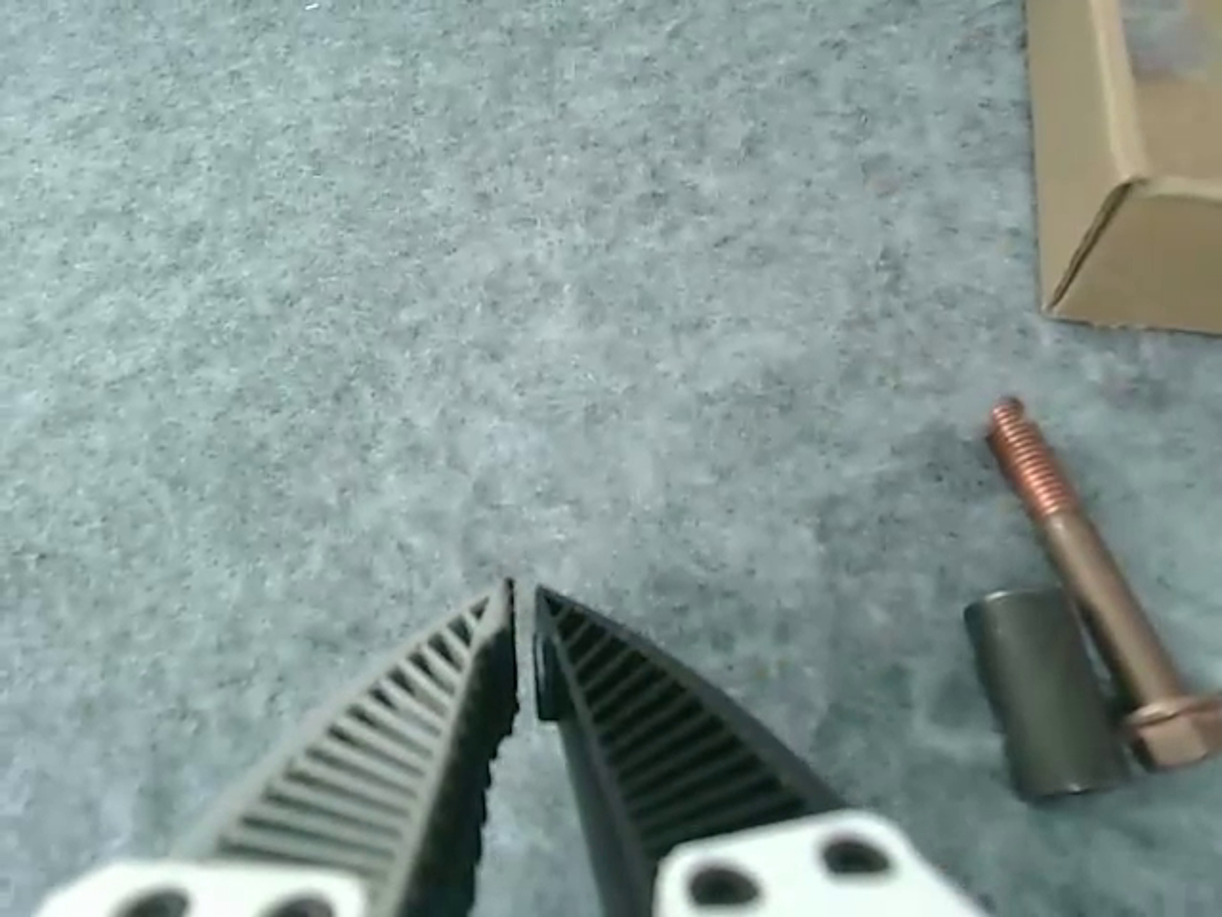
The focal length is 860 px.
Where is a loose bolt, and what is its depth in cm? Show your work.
Location: (1083, 574)
Edge pixels: (1042, 432), (1195, 761)
Size in the image = sqrt((1195 - 1042)**2 + (761 - 432)**2) = 363 px
Real size ~ 6.5 cm
Distance from the camera = focal length * real size / size in the image = 860 * 6.5 / 363 = 15.4 cm
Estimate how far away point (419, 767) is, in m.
0.086
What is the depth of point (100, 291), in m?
0.207
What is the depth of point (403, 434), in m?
0.186
